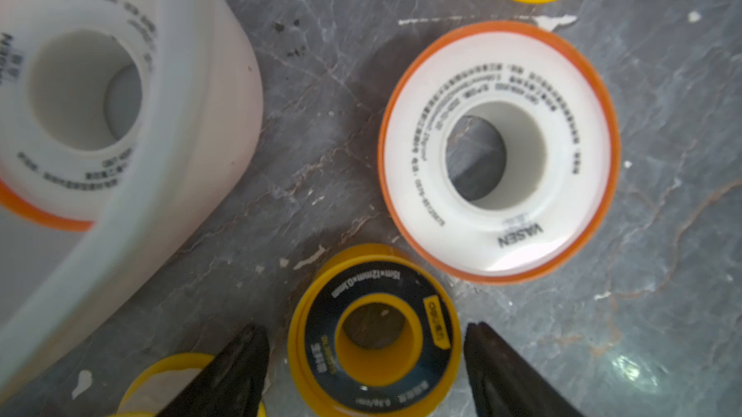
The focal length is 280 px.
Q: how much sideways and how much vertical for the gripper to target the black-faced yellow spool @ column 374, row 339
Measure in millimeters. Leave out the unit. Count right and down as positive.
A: [3, 13]
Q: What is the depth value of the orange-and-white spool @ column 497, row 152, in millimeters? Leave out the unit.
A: 105
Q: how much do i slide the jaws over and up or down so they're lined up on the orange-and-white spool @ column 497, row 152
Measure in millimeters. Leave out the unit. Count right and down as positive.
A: [50, -49]
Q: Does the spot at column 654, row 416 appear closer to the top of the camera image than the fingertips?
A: no
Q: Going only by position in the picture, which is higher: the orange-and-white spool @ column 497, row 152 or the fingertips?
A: the orange-and-white spool @ column 497, row 152
